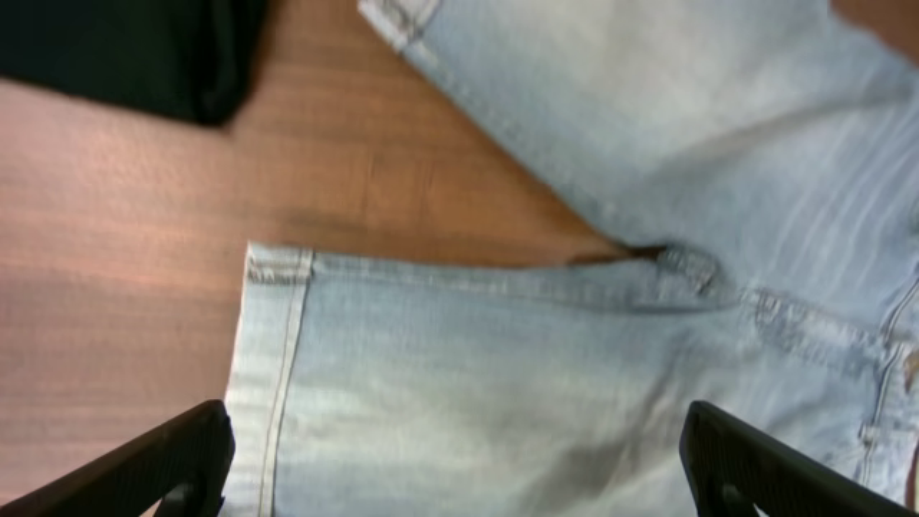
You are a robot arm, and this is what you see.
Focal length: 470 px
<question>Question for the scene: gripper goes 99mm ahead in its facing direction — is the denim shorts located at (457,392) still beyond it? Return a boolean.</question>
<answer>true</answer>
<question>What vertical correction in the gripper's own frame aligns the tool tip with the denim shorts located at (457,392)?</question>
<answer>down by 141mm</answer>
